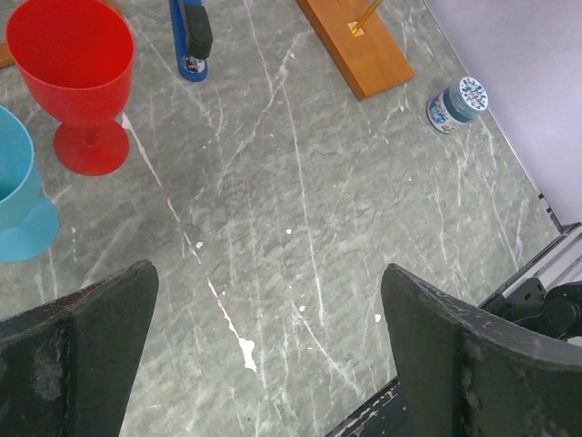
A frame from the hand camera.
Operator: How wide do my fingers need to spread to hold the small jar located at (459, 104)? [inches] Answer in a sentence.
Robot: Side to side, the width of the small jar located at (459, 104) is about 2.4 inches.
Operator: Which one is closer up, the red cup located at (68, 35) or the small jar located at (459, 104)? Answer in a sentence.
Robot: Looking at the red cup located at (68, 35) and the small jar located at (459, 104), the camera sits closer to the red cup.
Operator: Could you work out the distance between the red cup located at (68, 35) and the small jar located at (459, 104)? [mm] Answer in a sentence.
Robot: The straight-line distance between the red cup located at (68, 35) and the small jar located at (459, 104) is 523 millimetres.
